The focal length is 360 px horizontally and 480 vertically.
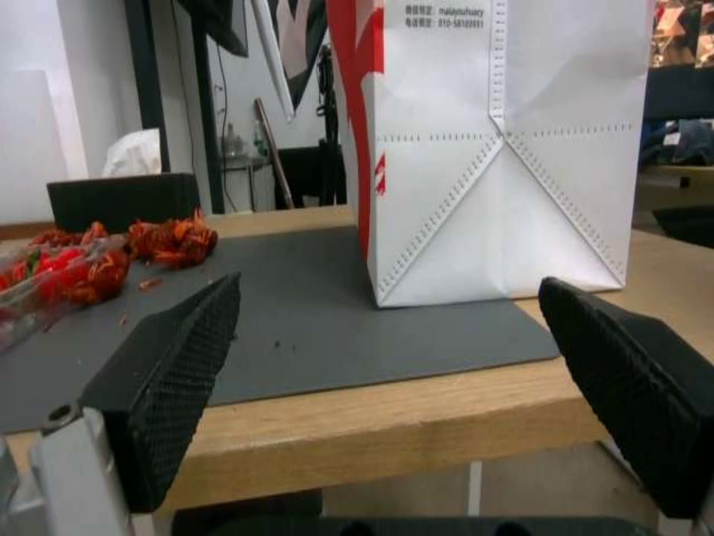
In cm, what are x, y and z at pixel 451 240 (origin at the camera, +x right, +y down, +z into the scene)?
(7.1, -1.6, 27.5)

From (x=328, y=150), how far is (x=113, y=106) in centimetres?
150.7

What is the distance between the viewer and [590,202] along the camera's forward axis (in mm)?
269

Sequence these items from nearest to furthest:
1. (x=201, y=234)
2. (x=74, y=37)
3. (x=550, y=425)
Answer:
1. (x=550, y=425)
2. (x=201, y=234)
3. (x=74, y=37)

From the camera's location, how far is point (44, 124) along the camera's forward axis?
700mm

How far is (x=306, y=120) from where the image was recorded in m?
2.817

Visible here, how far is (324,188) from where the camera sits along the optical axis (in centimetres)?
238.9

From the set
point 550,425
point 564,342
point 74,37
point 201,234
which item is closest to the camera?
point 564,342

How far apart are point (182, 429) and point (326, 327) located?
0.586 feet

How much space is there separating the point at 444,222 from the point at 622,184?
0.134 m

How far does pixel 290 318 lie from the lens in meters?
0.283

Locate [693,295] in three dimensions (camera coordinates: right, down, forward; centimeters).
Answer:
(25.0, 1.5, 26.6)

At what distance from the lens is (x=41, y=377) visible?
0.236 meters

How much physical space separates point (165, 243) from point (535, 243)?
0.457 m

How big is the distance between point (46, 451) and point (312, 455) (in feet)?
0.393

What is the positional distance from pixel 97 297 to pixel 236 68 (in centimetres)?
267.6

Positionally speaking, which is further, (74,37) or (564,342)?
(74,37)

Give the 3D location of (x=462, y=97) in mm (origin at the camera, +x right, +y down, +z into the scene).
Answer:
(75, -92, 258)

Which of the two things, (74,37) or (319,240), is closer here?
(319,240)

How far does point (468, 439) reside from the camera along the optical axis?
17.4cm

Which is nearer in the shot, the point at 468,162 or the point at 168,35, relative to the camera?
the point at 468,162

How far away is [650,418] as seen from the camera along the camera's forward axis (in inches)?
2.98

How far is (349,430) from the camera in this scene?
17.1 cm
